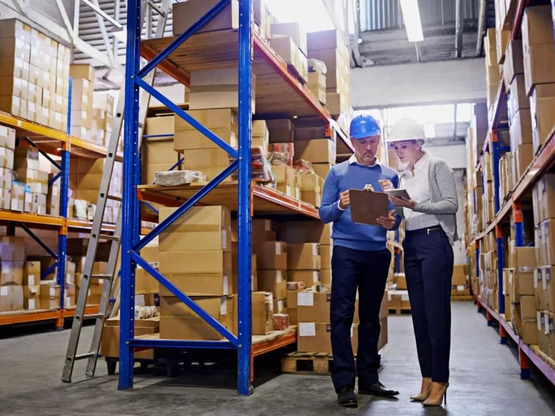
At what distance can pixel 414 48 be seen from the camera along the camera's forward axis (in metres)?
14.6

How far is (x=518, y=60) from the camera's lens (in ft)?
17.2

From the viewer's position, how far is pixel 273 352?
6.66 metres

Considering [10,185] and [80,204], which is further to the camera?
[80,204]

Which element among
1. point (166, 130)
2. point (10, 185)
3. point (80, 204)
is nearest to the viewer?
point (166, 130)

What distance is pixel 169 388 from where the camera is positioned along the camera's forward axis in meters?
4.56

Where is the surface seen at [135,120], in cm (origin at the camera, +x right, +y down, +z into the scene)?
(-114, -70, 481)

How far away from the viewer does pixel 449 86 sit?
1447 centimetres

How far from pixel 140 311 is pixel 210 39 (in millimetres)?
2401

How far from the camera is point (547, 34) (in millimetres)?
4323

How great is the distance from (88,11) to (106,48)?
103 centimetres

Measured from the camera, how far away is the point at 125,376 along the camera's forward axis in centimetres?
448

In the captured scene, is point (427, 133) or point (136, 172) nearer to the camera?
point (136, 172)

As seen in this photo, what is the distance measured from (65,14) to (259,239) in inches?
307

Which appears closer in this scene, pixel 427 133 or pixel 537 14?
pixel 537 14

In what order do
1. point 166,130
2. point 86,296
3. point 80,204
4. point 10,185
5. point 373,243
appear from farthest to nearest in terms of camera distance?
point 80,204 > point 10,185 > point 166,130 > point 86,296 > point 373,243

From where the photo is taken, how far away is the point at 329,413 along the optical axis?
371 centimetres

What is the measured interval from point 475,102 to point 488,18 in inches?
98.7

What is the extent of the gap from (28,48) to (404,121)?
264 inches

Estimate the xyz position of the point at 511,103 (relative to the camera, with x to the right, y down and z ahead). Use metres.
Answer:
(2.19, -0.98, 5.63)

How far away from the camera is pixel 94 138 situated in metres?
10.6

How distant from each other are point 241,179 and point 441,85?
37.0ft

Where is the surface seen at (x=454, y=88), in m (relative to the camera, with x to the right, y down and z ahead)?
(4.25, -2.86, 14.41)
